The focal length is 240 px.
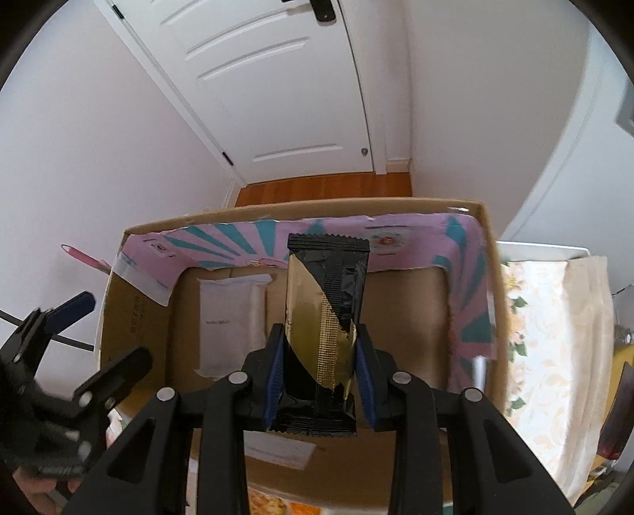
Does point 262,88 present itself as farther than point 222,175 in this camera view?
No

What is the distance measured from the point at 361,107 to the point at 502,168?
843 millimetres

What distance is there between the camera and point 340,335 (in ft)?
0.340

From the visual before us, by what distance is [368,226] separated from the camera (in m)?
0.141

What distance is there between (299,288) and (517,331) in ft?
0.675

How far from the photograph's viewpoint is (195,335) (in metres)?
0.231

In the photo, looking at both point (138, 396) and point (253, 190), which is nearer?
point (138, 396)

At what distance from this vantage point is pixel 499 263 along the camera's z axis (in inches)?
3.78

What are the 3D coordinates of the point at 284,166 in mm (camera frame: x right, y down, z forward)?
(-181, -560, 1226)

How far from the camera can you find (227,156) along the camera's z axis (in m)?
1.149

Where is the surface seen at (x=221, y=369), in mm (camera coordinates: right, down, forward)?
(-87, 90, 195)

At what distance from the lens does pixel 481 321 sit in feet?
0.355

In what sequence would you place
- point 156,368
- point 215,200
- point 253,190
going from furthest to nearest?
point 253,190
point 215,200
point 156,368

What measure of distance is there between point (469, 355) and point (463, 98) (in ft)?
1.153

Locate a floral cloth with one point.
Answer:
[551, 357]

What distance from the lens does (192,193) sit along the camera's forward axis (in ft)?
3.365

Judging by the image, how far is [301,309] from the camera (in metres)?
0.107

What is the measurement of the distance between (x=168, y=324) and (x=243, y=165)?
119.2 cm
